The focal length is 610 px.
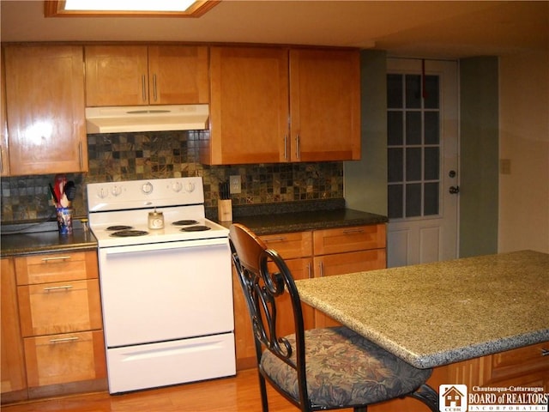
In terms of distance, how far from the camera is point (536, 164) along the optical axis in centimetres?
468

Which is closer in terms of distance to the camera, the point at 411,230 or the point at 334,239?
the point at 334,239

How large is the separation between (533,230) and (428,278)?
296 cm

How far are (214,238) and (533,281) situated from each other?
1.86m

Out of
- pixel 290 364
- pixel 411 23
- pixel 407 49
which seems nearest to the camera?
pixel 290 364

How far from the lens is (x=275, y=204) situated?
14.1 feet

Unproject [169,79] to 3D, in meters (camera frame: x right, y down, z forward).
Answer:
(-0.63, -0.76, 3.66)

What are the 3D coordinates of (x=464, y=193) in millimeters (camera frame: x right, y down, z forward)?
(1584, -104, 5109)

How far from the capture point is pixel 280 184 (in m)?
4.31

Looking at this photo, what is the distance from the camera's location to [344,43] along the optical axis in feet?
12.8

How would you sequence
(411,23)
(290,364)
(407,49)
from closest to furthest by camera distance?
(290,364) → (411,23) → (407,49)

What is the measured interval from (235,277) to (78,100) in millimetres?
1363

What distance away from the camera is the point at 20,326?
10.7 ft

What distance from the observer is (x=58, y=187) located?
3.69 metres

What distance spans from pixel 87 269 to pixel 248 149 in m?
1.22

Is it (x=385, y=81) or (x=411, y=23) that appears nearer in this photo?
(x=411, y=23)

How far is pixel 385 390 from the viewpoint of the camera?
1.76 m

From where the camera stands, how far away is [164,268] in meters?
3.41

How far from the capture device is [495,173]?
16.4ft

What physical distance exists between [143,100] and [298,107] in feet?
3.24

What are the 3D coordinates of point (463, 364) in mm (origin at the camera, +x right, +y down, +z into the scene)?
(571, 478, 1852)

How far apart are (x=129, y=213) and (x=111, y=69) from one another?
90 centimetres

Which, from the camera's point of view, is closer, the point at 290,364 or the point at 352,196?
the point at 290,364
